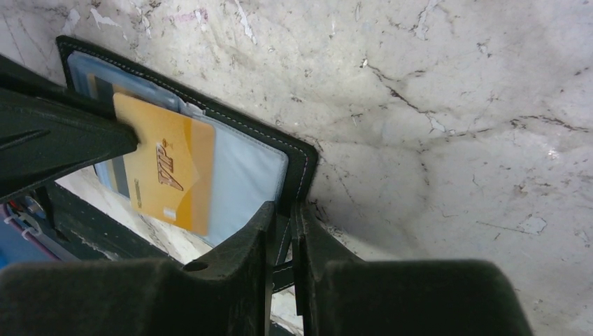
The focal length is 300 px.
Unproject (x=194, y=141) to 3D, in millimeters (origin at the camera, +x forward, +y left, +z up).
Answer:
(153, 52, 14)

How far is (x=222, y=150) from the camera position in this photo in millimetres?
150

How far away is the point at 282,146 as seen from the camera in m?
0.134

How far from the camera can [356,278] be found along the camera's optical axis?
0.108 feet

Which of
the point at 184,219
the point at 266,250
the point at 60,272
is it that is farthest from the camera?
the point at 184,219

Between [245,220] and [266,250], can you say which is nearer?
[266,250]

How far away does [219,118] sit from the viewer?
14.2cm

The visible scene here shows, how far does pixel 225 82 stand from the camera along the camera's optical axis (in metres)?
0.136

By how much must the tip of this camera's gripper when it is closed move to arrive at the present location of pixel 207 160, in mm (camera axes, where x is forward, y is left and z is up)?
(8, 41, 23)

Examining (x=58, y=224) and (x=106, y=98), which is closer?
(x=106, y=98)

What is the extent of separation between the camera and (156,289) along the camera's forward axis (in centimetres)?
3.2

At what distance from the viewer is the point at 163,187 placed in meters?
0.178

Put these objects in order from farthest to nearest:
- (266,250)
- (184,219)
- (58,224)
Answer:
(58,224) > (184,219) > (266,250)

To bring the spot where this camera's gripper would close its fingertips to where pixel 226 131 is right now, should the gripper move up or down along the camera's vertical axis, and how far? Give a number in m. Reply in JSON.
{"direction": "up", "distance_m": 0.036}

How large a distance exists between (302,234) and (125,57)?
135 mm

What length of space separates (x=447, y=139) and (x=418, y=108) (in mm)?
15

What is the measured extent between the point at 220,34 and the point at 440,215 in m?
0.115

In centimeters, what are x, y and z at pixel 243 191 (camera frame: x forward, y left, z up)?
(15.7, 2.9, -1.1)

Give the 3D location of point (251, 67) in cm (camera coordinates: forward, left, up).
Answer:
(12.6, 2.0, 4.3)

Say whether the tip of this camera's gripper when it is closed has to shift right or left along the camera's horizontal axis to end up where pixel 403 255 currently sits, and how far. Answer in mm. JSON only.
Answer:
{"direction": "right", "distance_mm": 54}

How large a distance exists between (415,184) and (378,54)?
51 millimetres

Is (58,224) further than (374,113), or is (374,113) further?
(58,224)

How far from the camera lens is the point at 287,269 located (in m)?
0.179

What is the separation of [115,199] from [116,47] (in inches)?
5.40

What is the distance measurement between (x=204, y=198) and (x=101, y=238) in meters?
0.204

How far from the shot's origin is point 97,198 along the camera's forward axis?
26.2cm

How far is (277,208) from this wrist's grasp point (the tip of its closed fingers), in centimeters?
0.5
